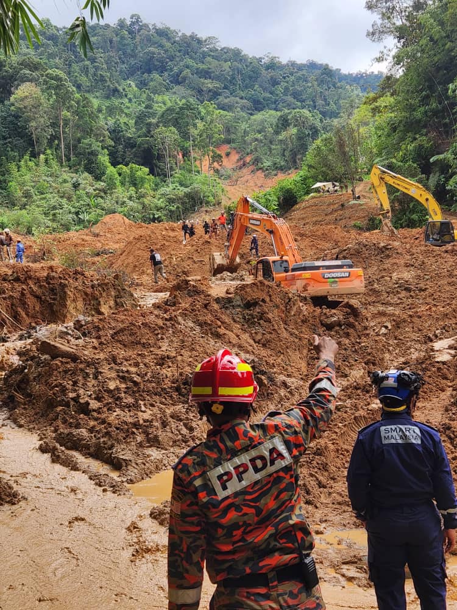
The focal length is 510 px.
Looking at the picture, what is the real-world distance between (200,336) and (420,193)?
43.8 ft

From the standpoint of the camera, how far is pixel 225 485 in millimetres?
1859

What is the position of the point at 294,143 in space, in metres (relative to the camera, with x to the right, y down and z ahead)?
(8.21, -20.28, 64.38)

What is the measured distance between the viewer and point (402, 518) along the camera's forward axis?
2.62 meters

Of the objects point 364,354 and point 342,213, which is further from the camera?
point 342,213

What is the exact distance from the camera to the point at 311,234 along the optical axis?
80.6 ft

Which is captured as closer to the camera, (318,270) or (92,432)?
(92,432)

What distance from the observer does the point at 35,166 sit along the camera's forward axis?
46.6 m

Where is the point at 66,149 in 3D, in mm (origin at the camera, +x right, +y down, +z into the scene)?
(-16900, -16139, 53438)

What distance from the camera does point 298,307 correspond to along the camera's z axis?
11.1 meters

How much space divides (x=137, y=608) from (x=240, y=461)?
7.04ft

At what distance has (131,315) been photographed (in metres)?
10.2

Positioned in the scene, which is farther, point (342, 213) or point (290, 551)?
point (342, 213)

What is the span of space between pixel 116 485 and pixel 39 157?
49.7 meters

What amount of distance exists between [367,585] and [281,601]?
6.93 feet

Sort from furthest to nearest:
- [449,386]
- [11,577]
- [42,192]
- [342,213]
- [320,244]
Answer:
[42,192] → [342,213] → [320,244] → [449,386] → [11,577]

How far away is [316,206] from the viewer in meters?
33.3

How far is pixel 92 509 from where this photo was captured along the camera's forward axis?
4945mm

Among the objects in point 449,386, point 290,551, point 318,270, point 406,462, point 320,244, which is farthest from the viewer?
point 320,244

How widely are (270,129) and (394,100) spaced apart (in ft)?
155

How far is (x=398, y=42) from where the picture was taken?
32062 millimetres

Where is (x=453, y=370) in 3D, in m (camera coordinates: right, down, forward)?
(3.39, 0.99, 7.74)

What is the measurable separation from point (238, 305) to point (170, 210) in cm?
3431
